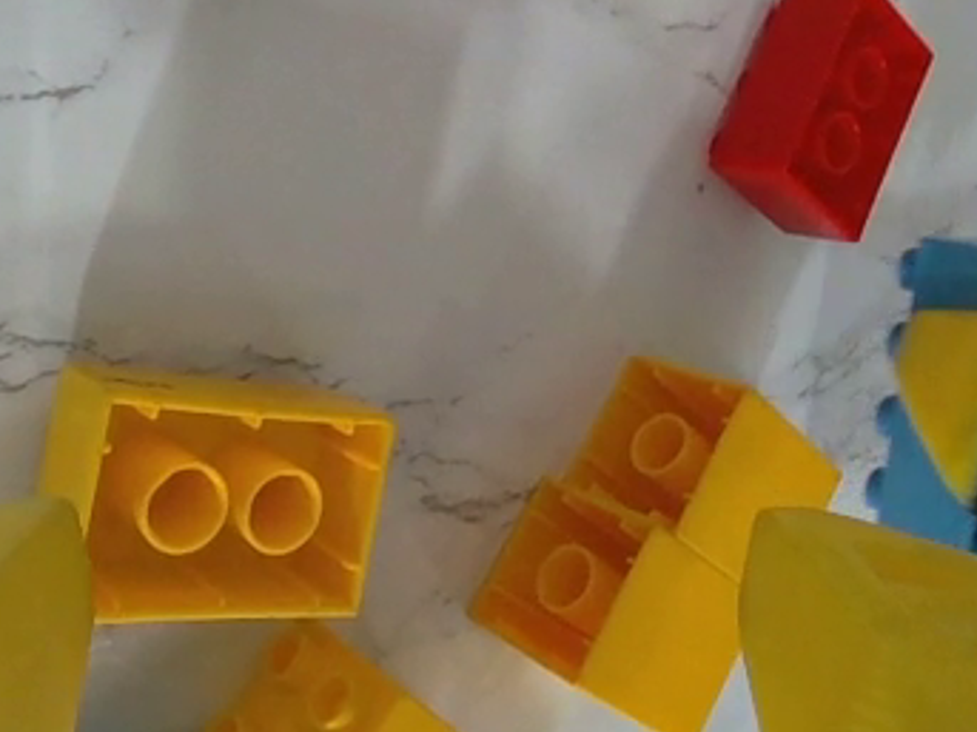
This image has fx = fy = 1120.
In normalised coordinates running from -1 at the right edge to +1 at the left edge, is the yellow lego at (223, 497)'s horizontal coordinate positive or negative? Positive.
After a horizontal flip (left swapped with right), which half of the image would the yellow lego at (223, 497) be in, right or left? Right.
